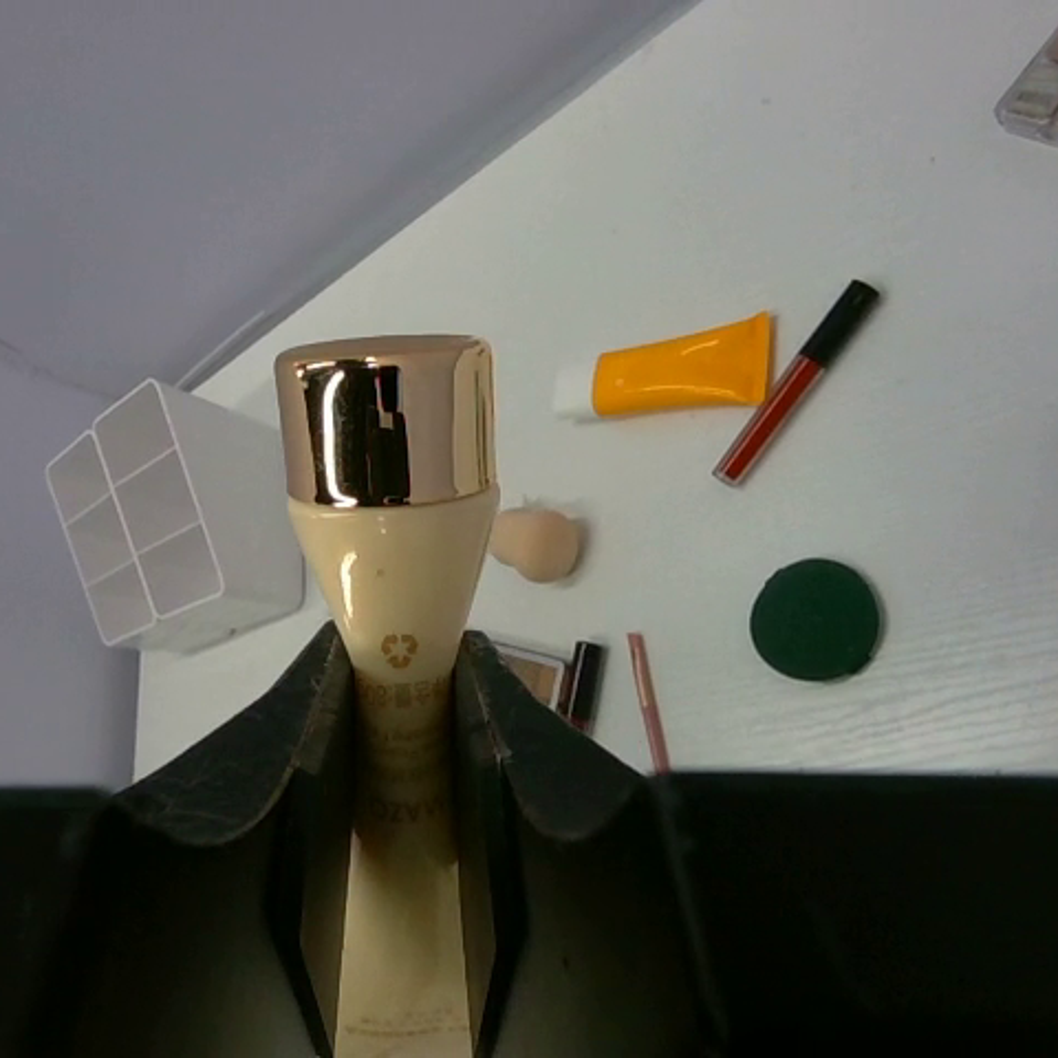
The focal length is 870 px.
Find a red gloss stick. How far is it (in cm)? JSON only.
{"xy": [849, 309], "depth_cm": 37.2}
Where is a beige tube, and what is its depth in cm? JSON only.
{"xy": [384, 417], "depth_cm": 11.5}
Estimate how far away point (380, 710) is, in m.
0.122
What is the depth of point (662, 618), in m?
0.419
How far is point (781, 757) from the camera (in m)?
0.363
